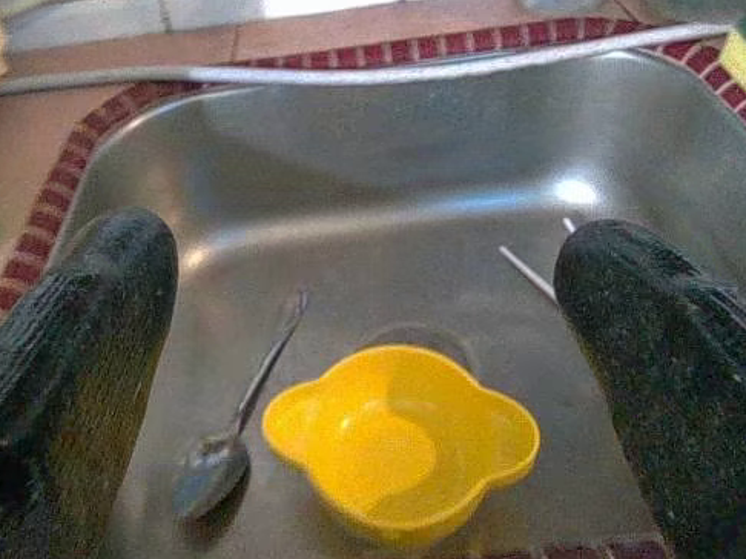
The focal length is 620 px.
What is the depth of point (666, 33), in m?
0.394
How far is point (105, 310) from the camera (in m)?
0.074
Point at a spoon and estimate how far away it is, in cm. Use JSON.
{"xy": [232, 430], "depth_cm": 40.5}
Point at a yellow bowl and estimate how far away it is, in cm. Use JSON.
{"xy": [399, 443], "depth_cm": 36.7}
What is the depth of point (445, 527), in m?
0.301
